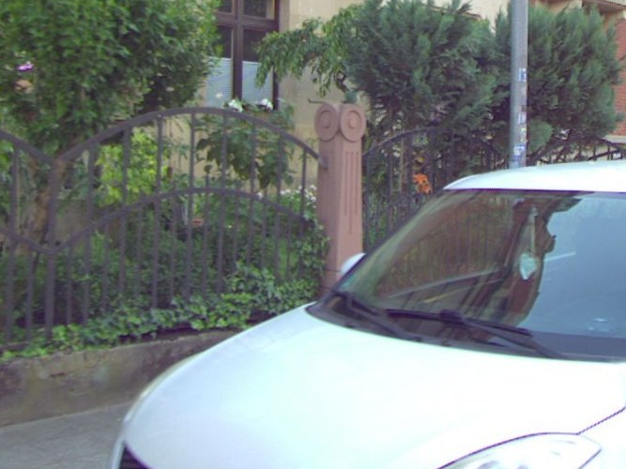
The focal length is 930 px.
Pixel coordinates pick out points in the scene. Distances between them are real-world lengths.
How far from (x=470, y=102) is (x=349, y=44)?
109 cm

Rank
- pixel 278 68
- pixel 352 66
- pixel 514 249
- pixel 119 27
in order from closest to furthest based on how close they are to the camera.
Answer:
pixel 514 249 → pixel 119 27 → pixel 352 66 → pixel 278 68

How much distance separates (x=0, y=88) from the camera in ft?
16.6

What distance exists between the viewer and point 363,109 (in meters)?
7.69

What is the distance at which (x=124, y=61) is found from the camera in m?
5.30

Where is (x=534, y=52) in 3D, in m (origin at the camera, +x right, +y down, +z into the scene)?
(1.91, -1.50, 7.91)

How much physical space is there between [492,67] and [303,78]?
6.59 m

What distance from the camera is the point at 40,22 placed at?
16.5 ft

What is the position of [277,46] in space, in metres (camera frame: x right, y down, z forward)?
(-0.46, -2.41, 12.19)

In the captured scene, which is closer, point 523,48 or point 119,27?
point 119,27

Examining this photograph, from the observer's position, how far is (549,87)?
8.01 m

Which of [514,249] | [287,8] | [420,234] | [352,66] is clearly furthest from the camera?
[287,8]

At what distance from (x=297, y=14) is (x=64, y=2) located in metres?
9.26

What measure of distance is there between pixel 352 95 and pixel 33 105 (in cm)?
311

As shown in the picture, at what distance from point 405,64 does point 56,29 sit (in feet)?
10.4

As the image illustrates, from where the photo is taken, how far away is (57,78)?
5.10 metres

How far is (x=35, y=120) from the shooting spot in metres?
5.20

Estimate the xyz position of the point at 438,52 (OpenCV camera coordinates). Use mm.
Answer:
(999, -1389, 7314)

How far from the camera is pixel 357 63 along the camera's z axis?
24.0ft

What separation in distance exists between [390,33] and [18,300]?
343 centimetres

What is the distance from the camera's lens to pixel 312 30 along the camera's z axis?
12185 mm

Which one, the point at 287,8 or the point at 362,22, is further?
the point at 287,8

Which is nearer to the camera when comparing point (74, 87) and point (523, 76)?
point (74, 87)
